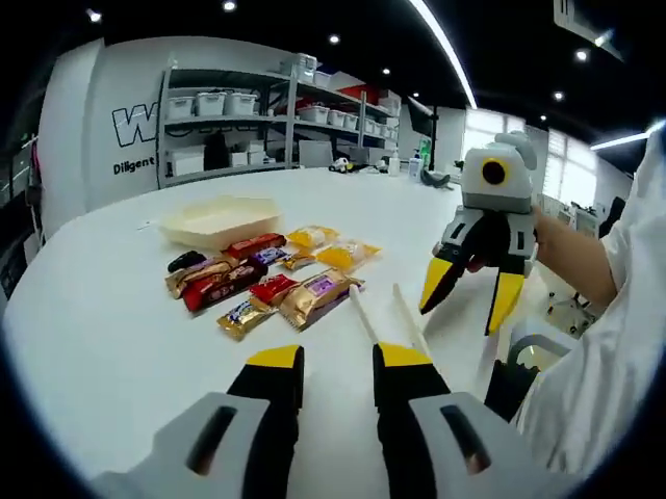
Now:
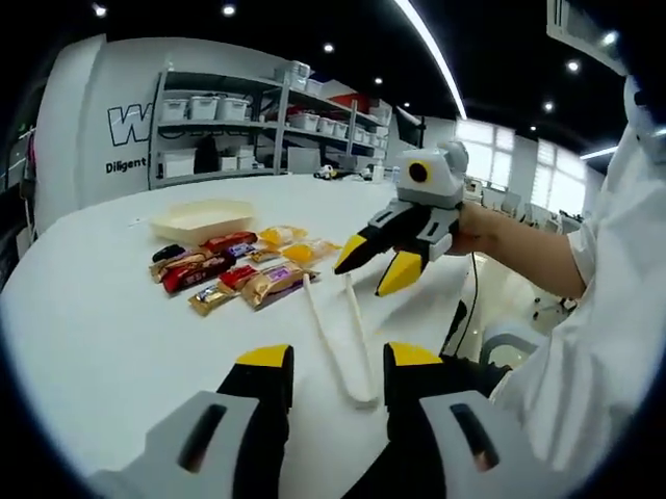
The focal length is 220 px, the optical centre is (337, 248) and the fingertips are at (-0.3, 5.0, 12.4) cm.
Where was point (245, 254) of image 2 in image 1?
[275, 260]
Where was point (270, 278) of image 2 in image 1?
[313, 291]
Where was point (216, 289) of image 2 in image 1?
[250, 307]
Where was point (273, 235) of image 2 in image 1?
[303, 237]
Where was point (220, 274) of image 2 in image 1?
[250, 287]
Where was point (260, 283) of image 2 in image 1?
[303, 298]
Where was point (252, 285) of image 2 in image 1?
[292, 300]
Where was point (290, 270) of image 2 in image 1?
[334, 281]
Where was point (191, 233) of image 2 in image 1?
[211, 238]
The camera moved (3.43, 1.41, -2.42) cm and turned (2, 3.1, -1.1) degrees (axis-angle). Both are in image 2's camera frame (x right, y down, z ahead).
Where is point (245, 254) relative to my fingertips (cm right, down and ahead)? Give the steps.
Match in image 1: (275, 260)
Lens distortion: too large to triangulate
Depth ~ 26.9 cm
Right of the camera ~ -12.1 cm
Down from the camera ~ 0.7 cm
Offset = (right, down, depth) - fingertips = (-12.1, 0.7, 26.9) - (-0.3, 5.0, 12.4) = (-11.8, -4.3, 14.5) cm
Is that point where the fingertips would close? no
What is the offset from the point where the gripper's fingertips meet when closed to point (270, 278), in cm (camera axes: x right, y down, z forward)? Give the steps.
Match in image 1: (313, 291)
Lens distortion: too large to triangulate
Depth ~ 20.8 cm
Right of the camera ~ -6.6 cm
Down from the camera ~ 2.9 cm
Offset = (right, down, depth) - fingertips = (-6.6, 2.9, 20.8) - (-0.3, 5.0, 12.4) = (-6.3, -2.1, 8.4) cm
Is that point where the fingertips would close? no
